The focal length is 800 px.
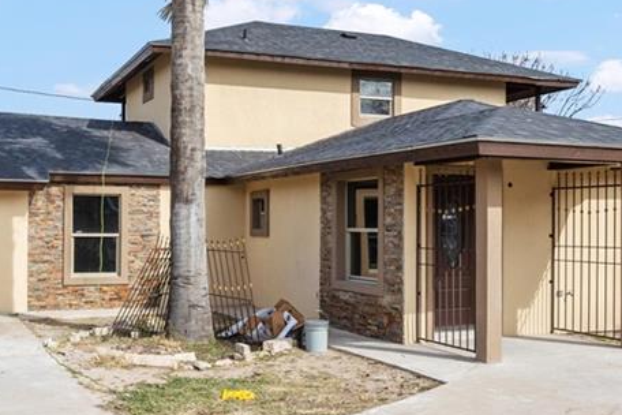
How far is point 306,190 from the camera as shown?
13.8 metres

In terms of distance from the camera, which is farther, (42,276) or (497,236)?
(42,276)

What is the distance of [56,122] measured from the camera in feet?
60.9

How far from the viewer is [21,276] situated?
50.7 feet

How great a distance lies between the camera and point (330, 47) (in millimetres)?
18817

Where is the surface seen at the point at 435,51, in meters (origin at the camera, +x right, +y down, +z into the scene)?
(3.25, -4.09, 20.92)

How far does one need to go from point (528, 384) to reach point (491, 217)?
1.96 meters

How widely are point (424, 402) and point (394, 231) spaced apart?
11.2 ft

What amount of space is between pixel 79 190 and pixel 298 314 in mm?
5853

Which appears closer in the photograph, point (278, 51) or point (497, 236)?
point (497, 236)

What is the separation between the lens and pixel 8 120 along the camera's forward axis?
18.1 m

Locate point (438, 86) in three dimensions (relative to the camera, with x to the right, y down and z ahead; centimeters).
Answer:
(300, -287, 1901)

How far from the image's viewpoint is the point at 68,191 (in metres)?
15.7

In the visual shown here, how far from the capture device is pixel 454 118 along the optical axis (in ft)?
36.8

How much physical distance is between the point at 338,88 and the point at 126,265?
620 cm

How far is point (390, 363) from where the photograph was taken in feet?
33.0

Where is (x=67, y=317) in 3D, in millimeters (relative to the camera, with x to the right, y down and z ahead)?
(-4569, 2044, 15075)

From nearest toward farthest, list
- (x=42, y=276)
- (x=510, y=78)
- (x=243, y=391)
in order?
1. (x=243, y=391)
2. (x=42, y=276)
3. (x=510, y=78)

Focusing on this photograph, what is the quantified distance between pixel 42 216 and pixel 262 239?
4.31 m

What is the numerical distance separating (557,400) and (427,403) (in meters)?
1.29

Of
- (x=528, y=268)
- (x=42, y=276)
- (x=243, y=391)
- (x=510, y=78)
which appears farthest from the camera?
(x=510, y=78)

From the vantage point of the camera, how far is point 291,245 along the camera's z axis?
47.2ft
